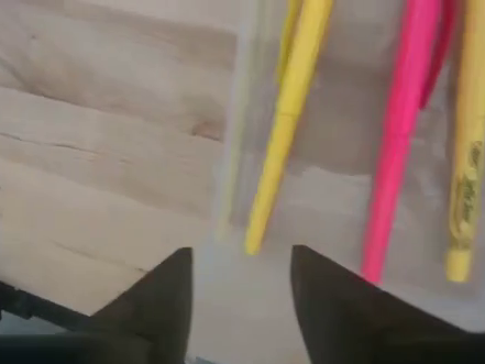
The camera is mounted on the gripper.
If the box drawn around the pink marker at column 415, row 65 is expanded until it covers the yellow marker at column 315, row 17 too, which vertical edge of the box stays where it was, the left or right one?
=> right
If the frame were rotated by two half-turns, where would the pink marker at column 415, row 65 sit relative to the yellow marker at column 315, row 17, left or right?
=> right
